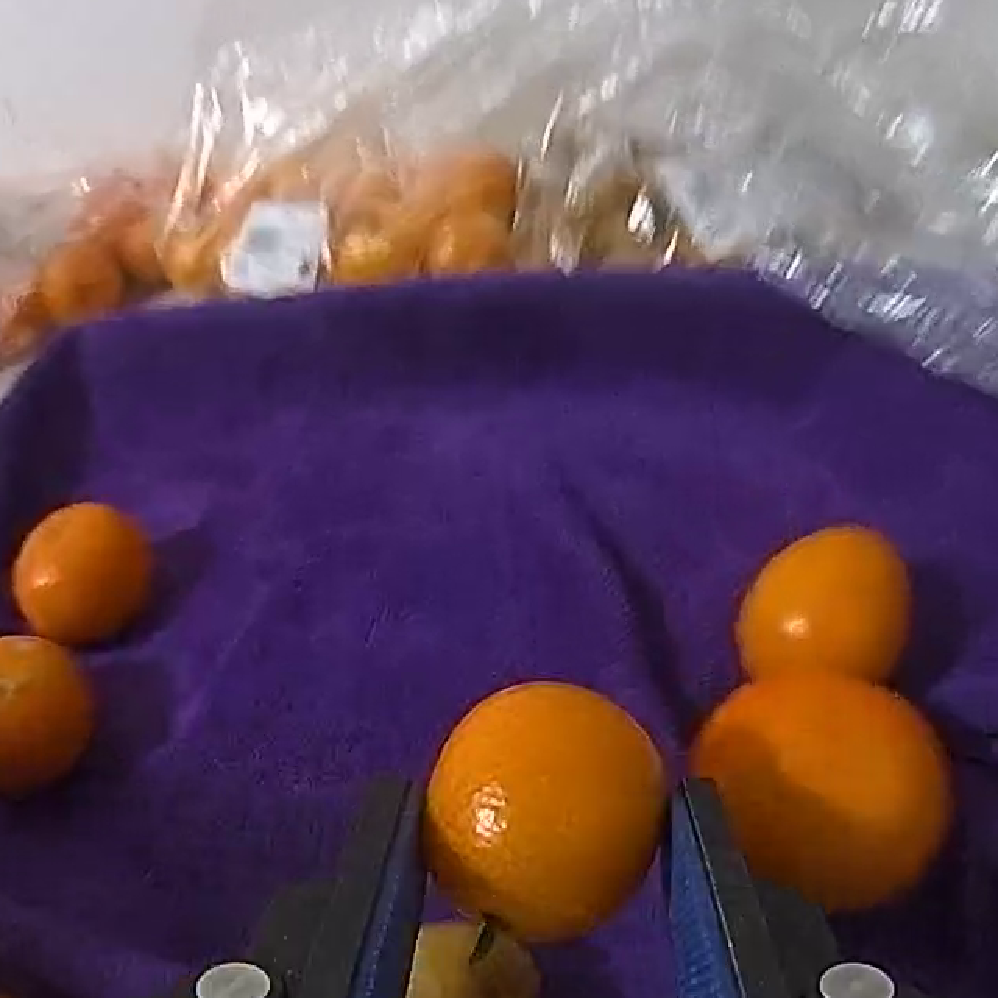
**Order the larger orange @ column 546, row 783 and the purple towel by distance to the camera: which is closest?**
the larger orange

**how wide would u say the larger orange @ column 546, row 783 is
Roughly is fine.**
3 cm

